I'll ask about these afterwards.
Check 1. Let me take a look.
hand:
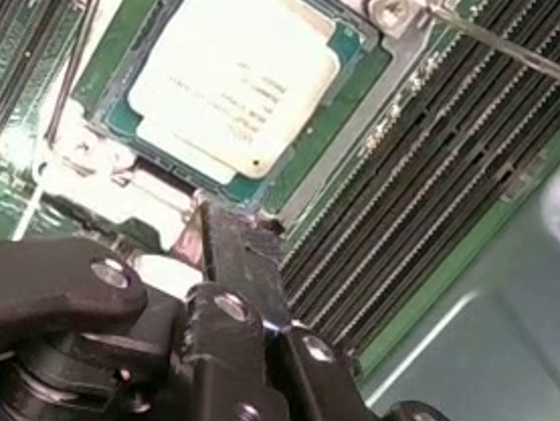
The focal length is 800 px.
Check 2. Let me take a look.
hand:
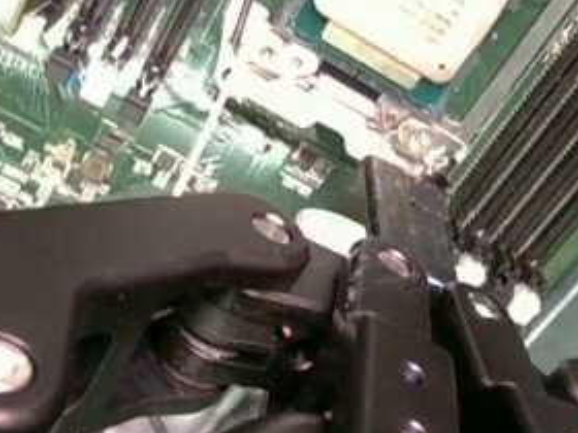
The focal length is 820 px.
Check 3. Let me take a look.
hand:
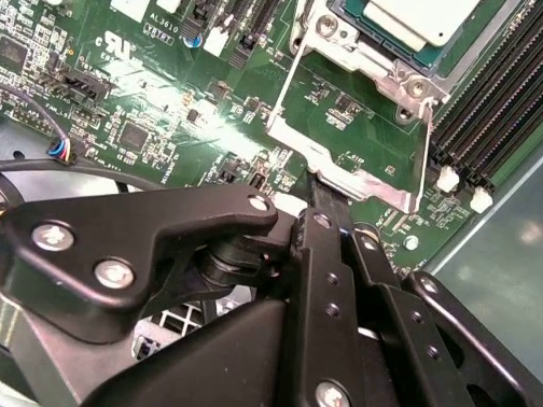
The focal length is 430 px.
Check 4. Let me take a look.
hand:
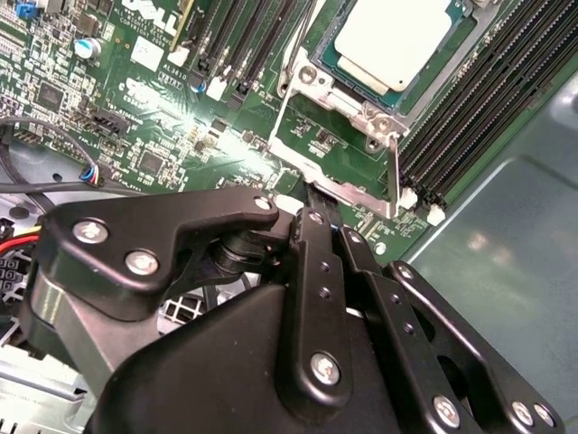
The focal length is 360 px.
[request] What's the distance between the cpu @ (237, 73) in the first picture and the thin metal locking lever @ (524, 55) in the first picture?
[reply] 7.2 cm
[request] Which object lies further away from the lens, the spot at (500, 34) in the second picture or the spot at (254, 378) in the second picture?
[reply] the spot at (500, 34) in the second picture
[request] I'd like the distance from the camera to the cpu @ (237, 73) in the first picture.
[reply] 20.3 cm
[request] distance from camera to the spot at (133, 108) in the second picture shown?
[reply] 23.1 cm
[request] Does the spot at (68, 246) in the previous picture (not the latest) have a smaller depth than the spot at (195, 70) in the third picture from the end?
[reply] yep
